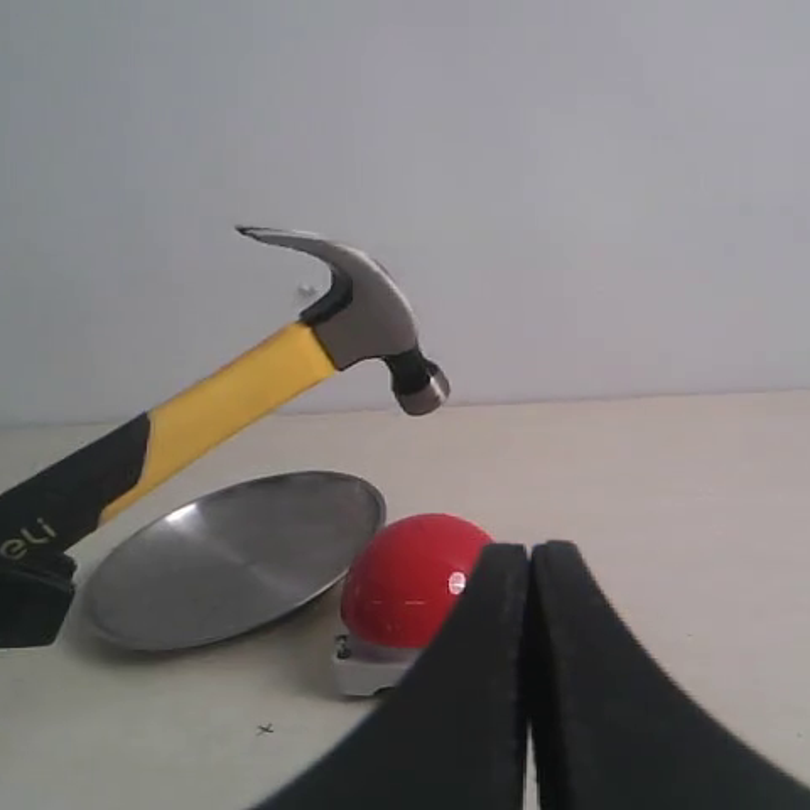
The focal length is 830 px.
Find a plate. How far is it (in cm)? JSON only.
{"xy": [233, 557], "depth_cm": 60.6}
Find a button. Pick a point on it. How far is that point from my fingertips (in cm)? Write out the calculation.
Where the fingertips would meet: pixel (531, 606), depth ~ 12.0 cm
Button: pixel (410, 581), depth ~ 42.2 cm
Ahead = object depth - fingertip depth = 42.2 - 12.0 = 30.2 cm
Right of the fingertips ~ -5.7 cm
Down from the fingertips ~ 7.2 cm
Total distance = sqrt(ahead**2 + right**2 + down**2) = sqrt(30.2**2 + (-5.7)**2 + 7.2**2) = 31.6 cm
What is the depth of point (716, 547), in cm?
51.2
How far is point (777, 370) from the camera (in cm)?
70.2
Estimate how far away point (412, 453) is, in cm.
72.5
